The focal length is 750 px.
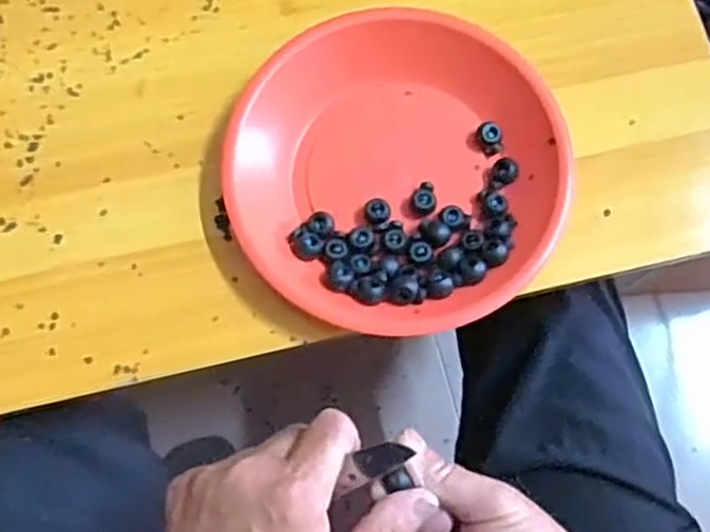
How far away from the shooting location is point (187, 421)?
89.3 cm

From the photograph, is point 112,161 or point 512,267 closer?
point 512,267

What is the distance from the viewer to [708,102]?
1.500 ft

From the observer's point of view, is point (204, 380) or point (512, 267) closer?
point (512, 267)

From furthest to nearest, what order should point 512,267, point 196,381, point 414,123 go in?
point 196,381
point 414,123
point 512,267

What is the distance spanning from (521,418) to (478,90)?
219 millimetres

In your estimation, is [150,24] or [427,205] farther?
[150,24]

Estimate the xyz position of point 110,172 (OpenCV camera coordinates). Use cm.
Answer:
(-14.7, -5.6, 46.2)

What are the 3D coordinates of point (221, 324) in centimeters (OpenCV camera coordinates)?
(-7.6, 3.4, 43.4)

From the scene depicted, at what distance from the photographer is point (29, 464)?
1.435 feet

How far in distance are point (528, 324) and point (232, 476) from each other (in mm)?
243

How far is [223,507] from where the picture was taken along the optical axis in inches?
13.46

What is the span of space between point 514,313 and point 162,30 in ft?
0.967

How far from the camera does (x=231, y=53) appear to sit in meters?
0.481

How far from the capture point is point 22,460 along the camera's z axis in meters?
0.437

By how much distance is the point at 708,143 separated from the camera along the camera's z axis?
0.450 metres

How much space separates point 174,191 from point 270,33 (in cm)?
12.0

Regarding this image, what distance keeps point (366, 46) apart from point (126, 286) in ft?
0.658

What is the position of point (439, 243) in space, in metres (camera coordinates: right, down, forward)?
(0.048, -0.013, 0.430)

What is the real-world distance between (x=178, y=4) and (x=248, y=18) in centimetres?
4.6

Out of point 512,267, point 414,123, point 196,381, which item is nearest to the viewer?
point 512,267

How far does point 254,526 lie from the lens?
0.334m

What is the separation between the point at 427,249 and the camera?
42.9 cm
